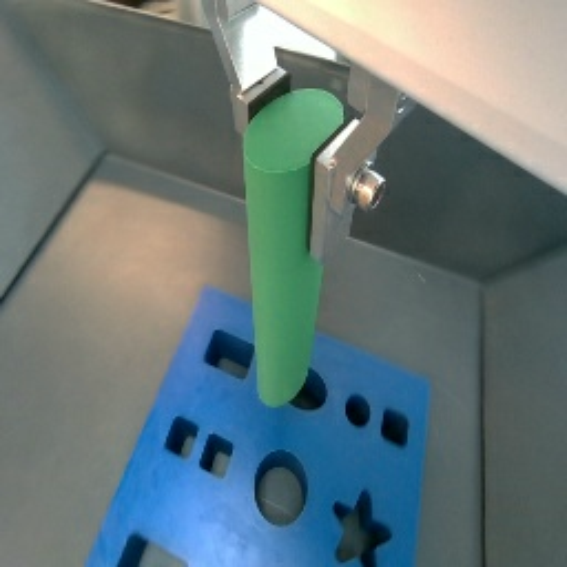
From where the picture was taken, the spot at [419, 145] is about 365 mm away.
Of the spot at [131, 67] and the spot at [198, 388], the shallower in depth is the spot at [198, 388].
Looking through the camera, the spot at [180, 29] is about 381 mm away.
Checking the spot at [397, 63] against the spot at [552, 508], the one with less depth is the spot at [397, 63].
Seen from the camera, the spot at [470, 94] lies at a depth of 68 mm.
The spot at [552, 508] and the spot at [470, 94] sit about 322 mm from each other.
